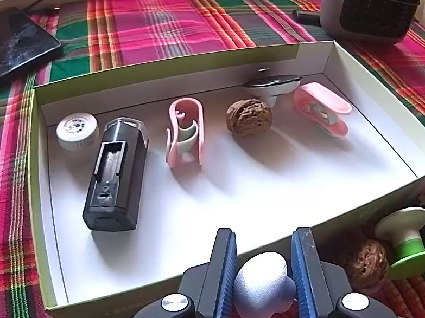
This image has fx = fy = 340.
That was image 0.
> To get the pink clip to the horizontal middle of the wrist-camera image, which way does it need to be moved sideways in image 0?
Left.
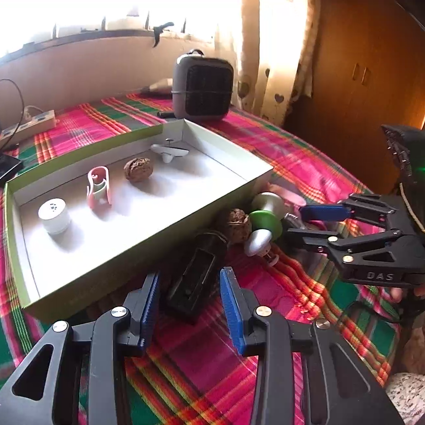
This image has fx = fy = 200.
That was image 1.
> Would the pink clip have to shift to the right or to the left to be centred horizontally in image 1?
Right.
